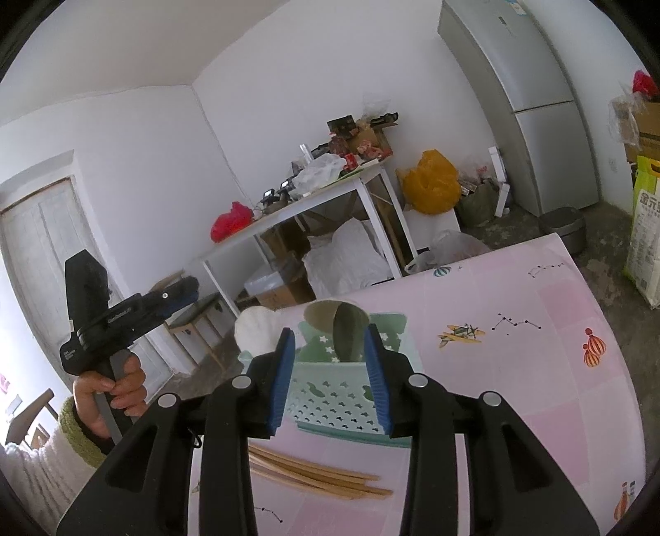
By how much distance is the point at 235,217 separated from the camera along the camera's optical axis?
135.3 cm

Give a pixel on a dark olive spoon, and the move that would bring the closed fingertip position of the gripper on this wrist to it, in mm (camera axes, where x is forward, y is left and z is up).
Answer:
(350, 336), offset (65, -17, -14)

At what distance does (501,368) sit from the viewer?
22.9 cm

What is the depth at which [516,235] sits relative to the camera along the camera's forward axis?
127.7 cm

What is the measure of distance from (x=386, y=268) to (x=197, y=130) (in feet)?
8.035

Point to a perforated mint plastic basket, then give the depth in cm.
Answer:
(342, 398), 20.1 cm

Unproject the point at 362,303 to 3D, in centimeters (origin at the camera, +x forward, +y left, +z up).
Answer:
(53.7, -7.7, -6.6)

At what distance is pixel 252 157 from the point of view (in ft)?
7.800

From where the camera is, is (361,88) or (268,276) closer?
(268,276)

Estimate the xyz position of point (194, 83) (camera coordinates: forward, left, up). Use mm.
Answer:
(2146, 1624, 2332)

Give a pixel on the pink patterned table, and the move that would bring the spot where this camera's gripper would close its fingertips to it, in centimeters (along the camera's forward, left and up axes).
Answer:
(516, 371), offset (8.3, -21.5, -7.7)

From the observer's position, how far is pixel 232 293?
2.180 metres

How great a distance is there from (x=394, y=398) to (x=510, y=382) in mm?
237

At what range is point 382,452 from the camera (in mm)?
217

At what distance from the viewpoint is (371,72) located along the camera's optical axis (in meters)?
1.600

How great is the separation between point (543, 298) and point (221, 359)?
1860 mm

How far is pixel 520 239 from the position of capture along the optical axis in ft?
3.971

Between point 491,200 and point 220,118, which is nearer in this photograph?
point 491,200

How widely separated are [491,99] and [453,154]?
23.37 inches

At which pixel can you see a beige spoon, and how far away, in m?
(330, 316), 0.203 m

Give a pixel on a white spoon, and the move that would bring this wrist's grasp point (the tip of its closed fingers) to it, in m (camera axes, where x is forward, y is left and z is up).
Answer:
[258,330], offset (0.159, 0.082, -0.032)
